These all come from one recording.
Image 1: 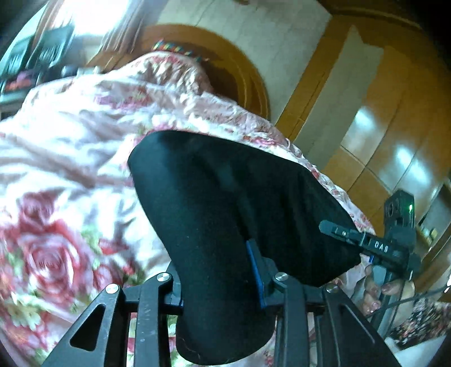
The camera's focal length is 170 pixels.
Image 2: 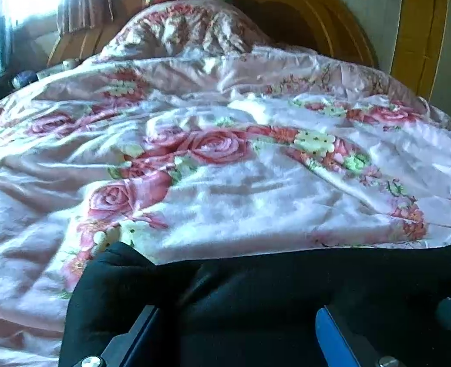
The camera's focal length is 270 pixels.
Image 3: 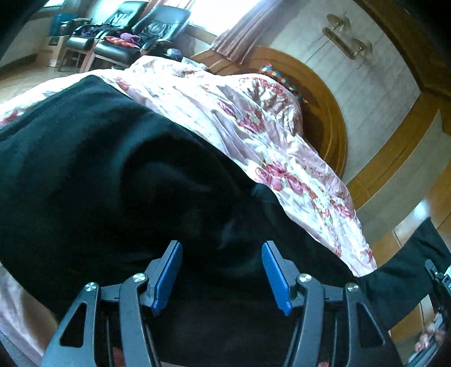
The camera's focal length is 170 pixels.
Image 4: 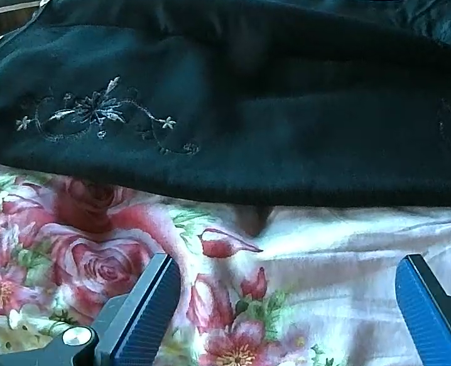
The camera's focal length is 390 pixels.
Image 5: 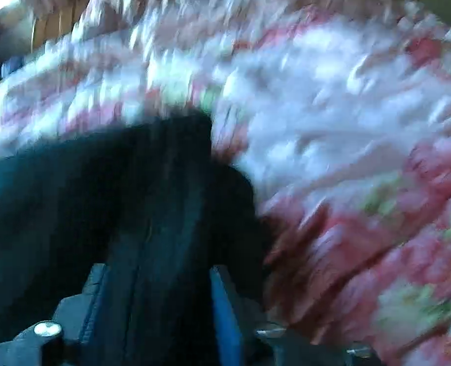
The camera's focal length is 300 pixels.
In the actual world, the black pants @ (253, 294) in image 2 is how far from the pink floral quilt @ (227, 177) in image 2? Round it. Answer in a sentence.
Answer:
distance from the black pants @ (253, 294) in image 2 to the pink floral quilt @ (227, 177) in image 2 is roughly 7 inches
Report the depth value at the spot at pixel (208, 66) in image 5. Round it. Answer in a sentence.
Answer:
The spot at pixel (208, 66) in image 5 has a depth from the camera of 17 inches.
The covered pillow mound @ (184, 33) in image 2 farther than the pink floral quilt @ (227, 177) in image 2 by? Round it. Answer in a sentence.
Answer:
Subtracting the depth of the pink floral quilt @ (227, 177) in image 2 from that of the covered pillow mound @ (184, 33) in image 2 gives 31 inches.
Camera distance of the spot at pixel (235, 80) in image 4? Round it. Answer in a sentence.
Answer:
The camera is separated from the spot at pixel (235, 80) in image 4 by 13 inches.
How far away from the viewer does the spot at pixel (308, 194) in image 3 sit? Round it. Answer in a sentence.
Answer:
Looking through the camera, the spot at pixel (308, 194) in image 3 is about 18 inches away.
